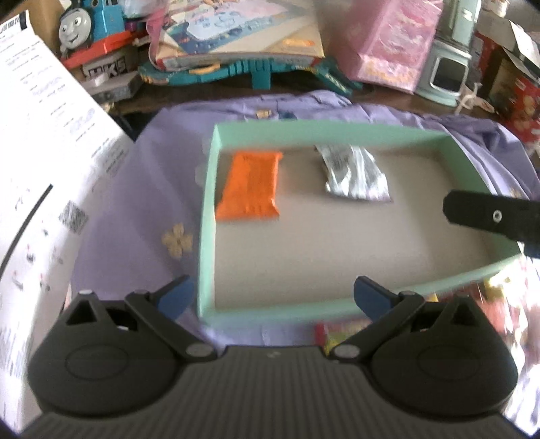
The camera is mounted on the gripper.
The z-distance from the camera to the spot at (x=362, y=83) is 51 cm.
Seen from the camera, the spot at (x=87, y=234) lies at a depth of 27 cm.
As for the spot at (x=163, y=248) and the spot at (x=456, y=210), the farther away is the spot at (x=163, y=248).
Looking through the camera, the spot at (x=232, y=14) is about 37 cm away.
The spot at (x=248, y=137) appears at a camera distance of 32 cm.
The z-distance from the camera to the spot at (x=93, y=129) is 39 cm.
